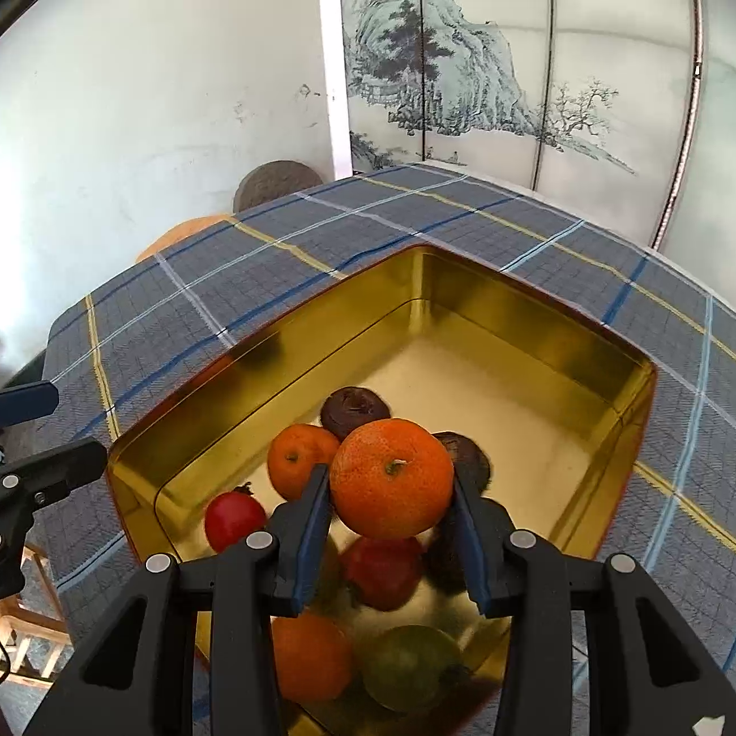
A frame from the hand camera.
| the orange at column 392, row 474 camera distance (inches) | 4 |
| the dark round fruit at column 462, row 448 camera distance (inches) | 6 |
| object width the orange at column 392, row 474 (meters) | 0.04 |
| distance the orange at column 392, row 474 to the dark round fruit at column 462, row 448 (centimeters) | 6 |
